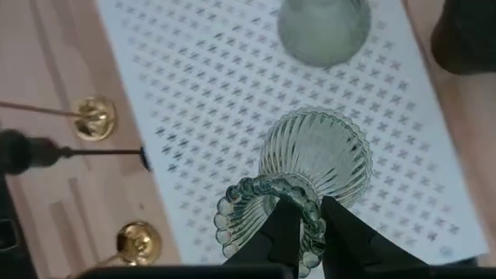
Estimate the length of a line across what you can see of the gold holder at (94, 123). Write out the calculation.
Real size ~ 6.4 cm
Edges: (94, 96), (94, 141)
Size in pixels = 141 - 96 = 45 px
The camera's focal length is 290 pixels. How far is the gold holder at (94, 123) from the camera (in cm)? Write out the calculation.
Distance = focal length * real size / size in pixels = 290 * 6.4 / 45 = 41.2 cm
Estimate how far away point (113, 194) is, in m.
0.411
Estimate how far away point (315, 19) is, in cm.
20.5
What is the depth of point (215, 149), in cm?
22.8
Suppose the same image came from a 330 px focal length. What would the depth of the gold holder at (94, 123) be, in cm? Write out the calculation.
Distance = focal length * real size / size in pixels = 330 * 6.4 / 45 = 46.9 cm
